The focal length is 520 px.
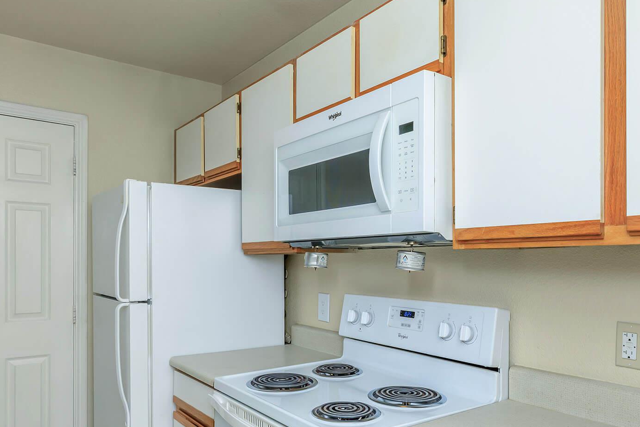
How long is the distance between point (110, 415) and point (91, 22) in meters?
1.86

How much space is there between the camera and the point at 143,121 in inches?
125

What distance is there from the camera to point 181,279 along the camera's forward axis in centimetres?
229

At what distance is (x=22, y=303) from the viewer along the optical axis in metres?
2.70

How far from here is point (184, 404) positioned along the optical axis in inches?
82.6

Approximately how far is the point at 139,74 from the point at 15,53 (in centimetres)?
62

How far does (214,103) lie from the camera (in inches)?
138

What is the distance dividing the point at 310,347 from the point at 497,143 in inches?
59.5

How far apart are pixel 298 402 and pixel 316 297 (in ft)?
3.25

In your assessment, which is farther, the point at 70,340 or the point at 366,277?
the point at 70,340

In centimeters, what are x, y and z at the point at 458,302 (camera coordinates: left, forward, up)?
(-48, 177, -31)

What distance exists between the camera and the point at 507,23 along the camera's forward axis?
130 cm

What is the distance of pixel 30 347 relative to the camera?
270 cm

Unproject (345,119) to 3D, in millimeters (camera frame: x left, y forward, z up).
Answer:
(-81, 1653, 284)

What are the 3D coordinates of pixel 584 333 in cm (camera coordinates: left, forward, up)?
(-74, 141, -34)

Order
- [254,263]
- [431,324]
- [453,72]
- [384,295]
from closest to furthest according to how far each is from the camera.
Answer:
[453,72]
[431,324]
[384,295]
[254,263]

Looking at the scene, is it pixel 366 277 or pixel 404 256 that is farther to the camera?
pixel 366 277

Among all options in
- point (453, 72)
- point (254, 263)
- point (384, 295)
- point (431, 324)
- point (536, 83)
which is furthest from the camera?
point (254, 263)

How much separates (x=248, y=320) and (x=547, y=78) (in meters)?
1.76

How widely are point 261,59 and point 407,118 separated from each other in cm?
185

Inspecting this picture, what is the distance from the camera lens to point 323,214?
1.75 meters

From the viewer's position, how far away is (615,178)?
41.8 inches

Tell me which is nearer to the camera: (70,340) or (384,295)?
(384,295)
